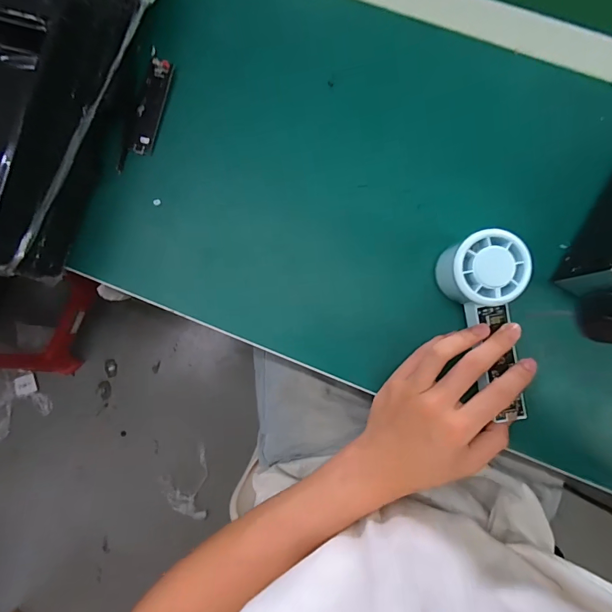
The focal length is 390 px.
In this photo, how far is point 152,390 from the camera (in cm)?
111.3

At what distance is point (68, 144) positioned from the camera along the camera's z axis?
339mm

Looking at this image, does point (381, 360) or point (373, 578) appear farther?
point (381, 360)

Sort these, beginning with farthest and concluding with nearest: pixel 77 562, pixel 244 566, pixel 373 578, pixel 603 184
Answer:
pixel 77 562
pixel 603 184
pixel 244 566
pixel 373 578

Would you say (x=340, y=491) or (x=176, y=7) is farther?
(x=176, y=7)

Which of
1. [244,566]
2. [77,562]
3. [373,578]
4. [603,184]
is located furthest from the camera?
[77,562]

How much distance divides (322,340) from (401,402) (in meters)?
0.089

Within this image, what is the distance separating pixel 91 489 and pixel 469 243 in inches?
47.35

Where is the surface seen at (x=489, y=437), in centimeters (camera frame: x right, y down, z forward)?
(15.2, 10.9, 32.6)

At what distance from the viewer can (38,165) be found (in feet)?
1.057

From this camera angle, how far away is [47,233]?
341 millimetres

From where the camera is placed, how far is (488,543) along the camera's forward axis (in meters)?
0.344

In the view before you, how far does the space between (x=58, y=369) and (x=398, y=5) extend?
1.170 m

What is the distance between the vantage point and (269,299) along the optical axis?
372 mm

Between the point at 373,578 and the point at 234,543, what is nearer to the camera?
the point at 373,578

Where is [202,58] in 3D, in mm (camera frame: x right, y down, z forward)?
(-101, -242, 384)

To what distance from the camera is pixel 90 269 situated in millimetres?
380

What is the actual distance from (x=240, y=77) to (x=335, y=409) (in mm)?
392

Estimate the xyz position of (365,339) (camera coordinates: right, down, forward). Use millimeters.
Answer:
(55, 31, 362)

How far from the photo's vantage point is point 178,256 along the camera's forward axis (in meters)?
0.378

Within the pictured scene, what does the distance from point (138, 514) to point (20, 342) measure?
0.563 meters

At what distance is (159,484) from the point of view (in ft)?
3.510

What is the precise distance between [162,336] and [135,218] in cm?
79.1
